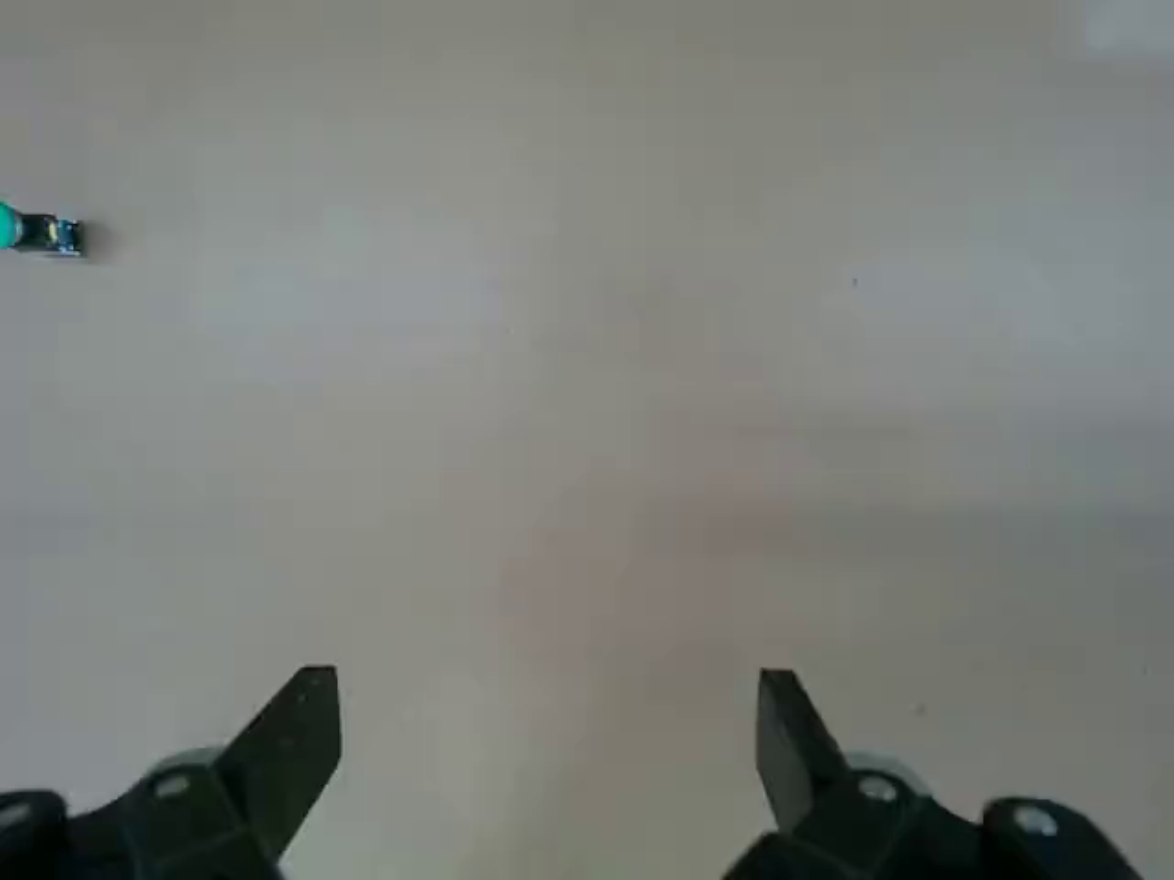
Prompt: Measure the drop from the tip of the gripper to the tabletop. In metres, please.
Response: 0.471

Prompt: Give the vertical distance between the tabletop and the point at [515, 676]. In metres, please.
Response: 0.000

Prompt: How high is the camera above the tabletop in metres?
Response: 0.619

